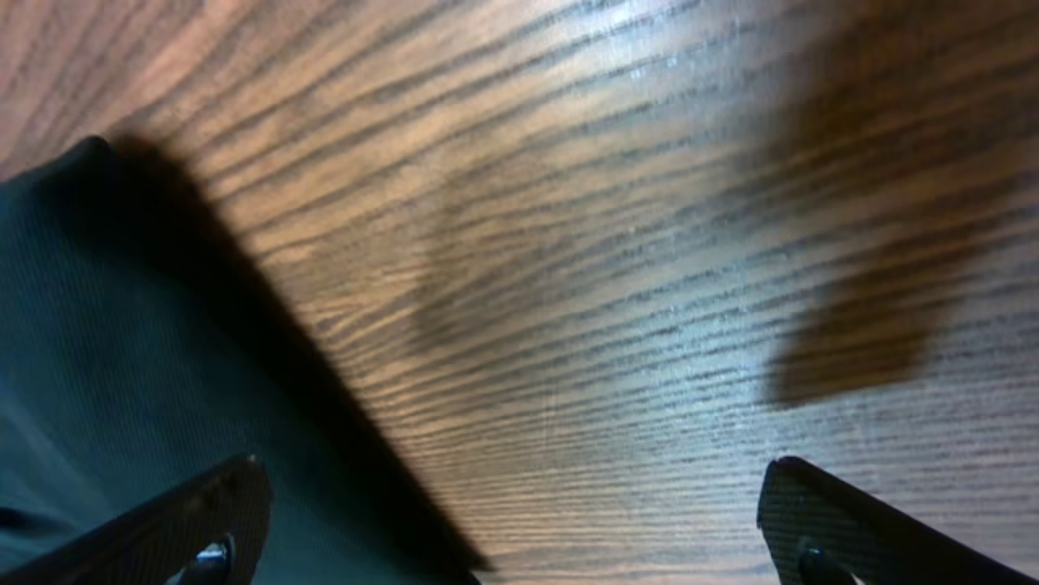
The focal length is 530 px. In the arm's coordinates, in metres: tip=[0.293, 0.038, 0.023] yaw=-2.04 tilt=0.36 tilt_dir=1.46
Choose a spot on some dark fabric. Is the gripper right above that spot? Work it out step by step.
Dark fabric: pixel (150, 382)
Going straight down, the gripper lands at: (563, 371)
Gap right in the picture ≈ -0.105 m
Gap up in the picture ≈ -0.014 m
Picture right, in the arm's axes = (cos(yaw), sin(yaw)) = (cos(-2.04), sin(-2.04)) = (-0.452, -0.892)
Picture up, in the arm's axes = (-sin(yaw), cos(yaw)) = (0.892, -0.452)
Move = gap right * picture right + gap up * picture up = -0.105 * (-0.452, -0.892) + (-0.014) * (0.892, -0.452) = (0.035, 0.100) m
Target = tip + move = (0.293, 0.038) + (0.035, 0.100) = (0.328, 0.138) m
Length of the move = sqrt(0.035^2 + 0.100^2) = 0.106 m
Lined up (within 0.02 m)? 0.106 >= 0.02, so no
